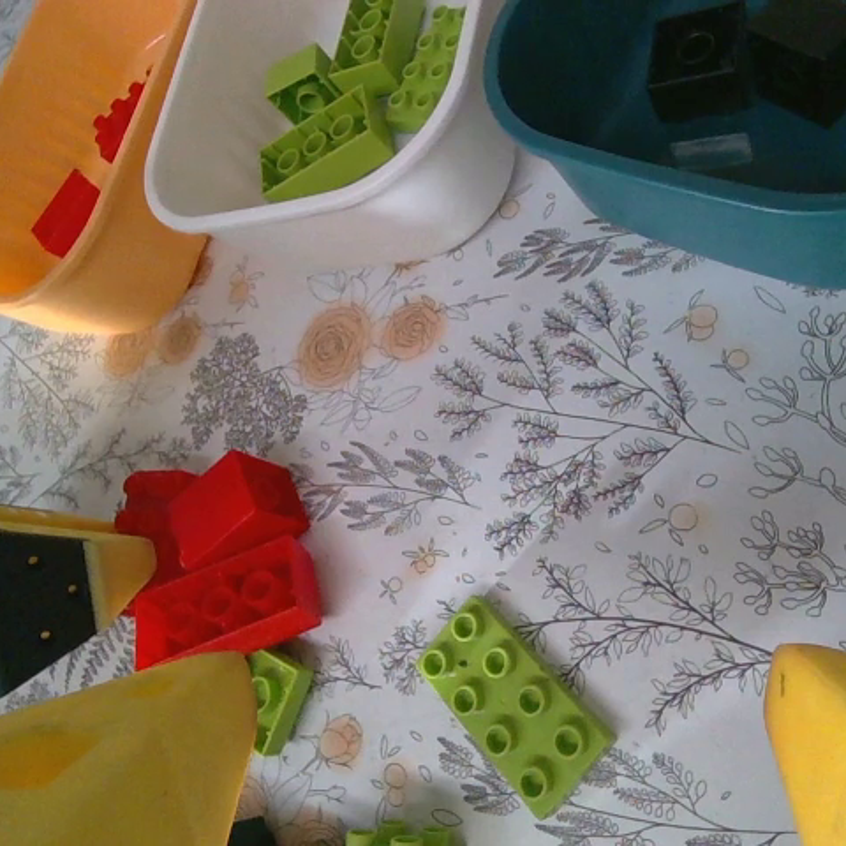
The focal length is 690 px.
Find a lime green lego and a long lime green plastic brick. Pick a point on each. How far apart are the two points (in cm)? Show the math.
Lime green lego: pixel (279, 679), depth: about 25.3 cm
Long lime green plastic brick: pixel (526, 721), depth: about 20.8 cm
Offset in the image plane: about 9.0 cm
Depth offset = 25.3 - 20.8 = 4.5 cm
Straight-line distance = sqrt(offset in the image plane^2 + depth offset^2) = sqrt(9.0^2 + 4.5^2) = 10.1 cm
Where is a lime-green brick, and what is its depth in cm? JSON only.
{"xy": [298, 87], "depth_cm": 33.5}
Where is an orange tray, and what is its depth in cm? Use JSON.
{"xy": [80, 53], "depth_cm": 43.4}
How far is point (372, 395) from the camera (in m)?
0.289
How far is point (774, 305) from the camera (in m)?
0.226
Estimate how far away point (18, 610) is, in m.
0.233
